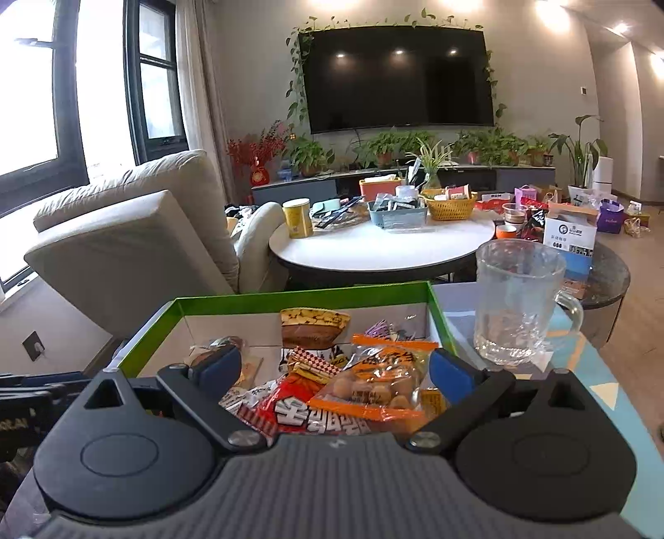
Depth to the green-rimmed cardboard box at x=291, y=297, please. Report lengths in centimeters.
30.1 centimeters.
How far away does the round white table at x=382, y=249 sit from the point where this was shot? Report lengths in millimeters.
798 millimeters.
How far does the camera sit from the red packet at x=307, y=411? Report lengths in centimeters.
17.0 centimeters.
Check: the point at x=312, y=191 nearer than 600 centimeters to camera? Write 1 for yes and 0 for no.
1
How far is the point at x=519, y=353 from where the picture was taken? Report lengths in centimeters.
24.0 centimeters.
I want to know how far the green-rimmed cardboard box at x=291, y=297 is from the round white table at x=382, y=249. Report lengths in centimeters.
53.2 centimeters.
